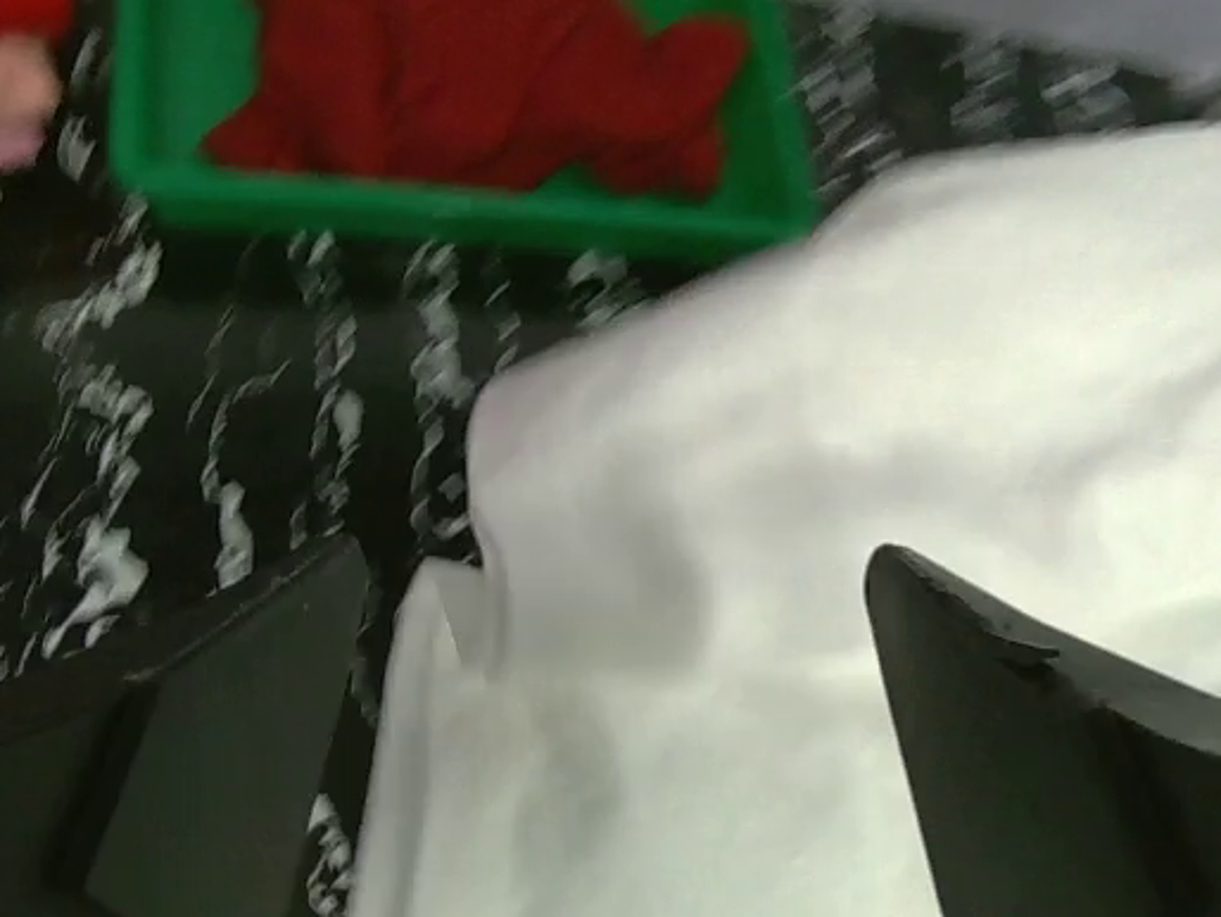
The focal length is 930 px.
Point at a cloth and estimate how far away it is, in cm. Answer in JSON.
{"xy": [435, 48], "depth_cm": 49.5}
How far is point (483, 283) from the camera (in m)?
0.528
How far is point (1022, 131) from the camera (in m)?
0.739
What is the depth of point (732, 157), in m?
0.599
